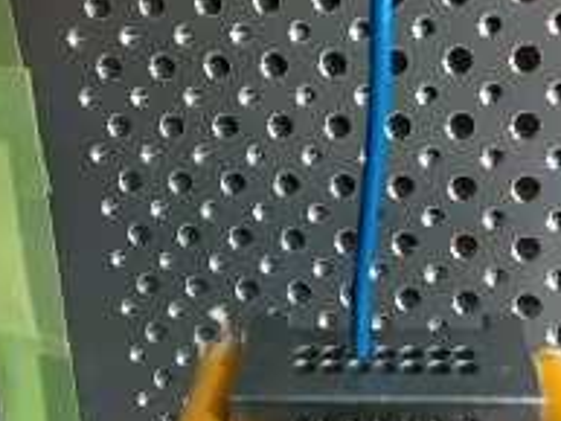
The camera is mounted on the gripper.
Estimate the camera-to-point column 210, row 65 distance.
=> Roughly 29.5cm
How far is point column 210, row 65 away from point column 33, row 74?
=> Roughly 6.7cm
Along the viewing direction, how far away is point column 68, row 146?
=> Roughly 32.4cm
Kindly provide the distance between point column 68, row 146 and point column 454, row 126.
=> Roughly 14.0cm
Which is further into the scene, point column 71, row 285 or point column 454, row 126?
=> Point column 71, row 285
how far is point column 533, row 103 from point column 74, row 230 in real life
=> Roughly 17.6cm
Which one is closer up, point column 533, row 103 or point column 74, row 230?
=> Point column 533, row 103
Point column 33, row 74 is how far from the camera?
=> Roughly 32.0cm
